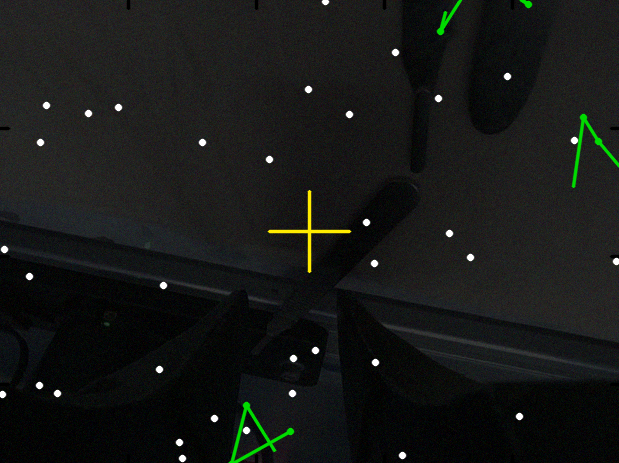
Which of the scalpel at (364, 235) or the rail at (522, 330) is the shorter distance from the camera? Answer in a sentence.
Comparing the scalpel at (364, 235) with the rail at (522, 330), the nearer to the camera is the scalpel.

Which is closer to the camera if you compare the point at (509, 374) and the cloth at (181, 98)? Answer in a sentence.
For the point at (509, 374) versus the cloth at (181, 98), closer to the camera is the cloth at (181, 98).

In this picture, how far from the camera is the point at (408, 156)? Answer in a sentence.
Seen from the camera, the point at (408, 156) lies at a depth of 4 inches.

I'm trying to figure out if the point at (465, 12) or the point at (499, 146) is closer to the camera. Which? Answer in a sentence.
Comparing the point at (465, 12) with the point at (499, 146), the nearer to the camera is the point at (465, 12).

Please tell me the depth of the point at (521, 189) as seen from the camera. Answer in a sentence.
The distance between the lens and the point at (521, 189) is 4 inches.

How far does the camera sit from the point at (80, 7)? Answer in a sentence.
From where the picture was taken, the point at (80, 7) is about 3 inches away.

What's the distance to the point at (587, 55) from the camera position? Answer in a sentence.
The point at (587, 55) lies at roughly 3 inches from the camera.

